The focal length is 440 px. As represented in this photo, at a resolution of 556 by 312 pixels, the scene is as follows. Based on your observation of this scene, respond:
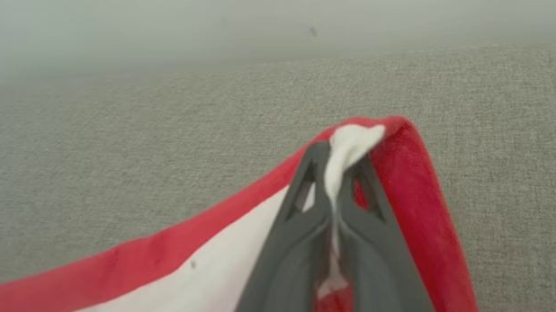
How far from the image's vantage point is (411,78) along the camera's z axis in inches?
8.35

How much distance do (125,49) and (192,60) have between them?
80mm

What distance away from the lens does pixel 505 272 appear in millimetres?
133

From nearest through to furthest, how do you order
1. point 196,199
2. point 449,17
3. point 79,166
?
point 196,199 → point 79,166 → point 449,17

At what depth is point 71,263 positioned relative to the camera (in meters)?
0.213

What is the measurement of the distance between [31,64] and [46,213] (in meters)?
0.420

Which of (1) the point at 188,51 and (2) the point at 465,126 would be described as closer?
(2) the point at 465,126

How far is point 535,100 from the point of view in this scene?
0.173 meters

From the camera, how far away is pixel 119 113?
11.60 inches

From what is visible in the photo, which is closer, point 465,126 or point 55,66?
point 465,126

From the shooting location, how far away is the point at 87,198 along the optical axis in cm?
24.4

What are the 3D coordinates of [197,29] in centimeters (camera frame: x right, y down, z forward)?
(-8.0, -13.0, 46.0)

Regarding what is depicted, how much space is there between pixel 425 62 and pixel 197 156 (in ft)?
0.415

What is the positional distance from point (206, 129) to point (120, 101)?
0.090 m

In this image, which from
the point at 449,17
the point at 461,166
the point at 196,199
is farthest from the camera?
the point at 449,17

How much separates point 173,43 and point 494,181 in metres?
0.405

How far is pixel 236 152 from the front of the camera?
0.224 m

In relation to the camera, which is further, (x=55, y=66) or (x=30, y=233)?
(x=55, y=66)

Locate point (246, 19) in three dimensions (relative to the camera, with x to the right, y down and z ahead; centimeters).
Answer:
(-2.9, -13.3, 43.1)

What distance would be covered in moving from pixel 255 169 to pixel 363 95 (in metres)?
0.065

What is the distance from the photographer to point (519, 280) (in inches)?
5.08

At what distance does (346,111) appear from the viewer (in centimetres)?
21.3

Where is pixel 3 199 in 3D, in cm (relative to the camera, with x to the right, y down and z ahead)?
(-15.5, 2.4, 27.6)
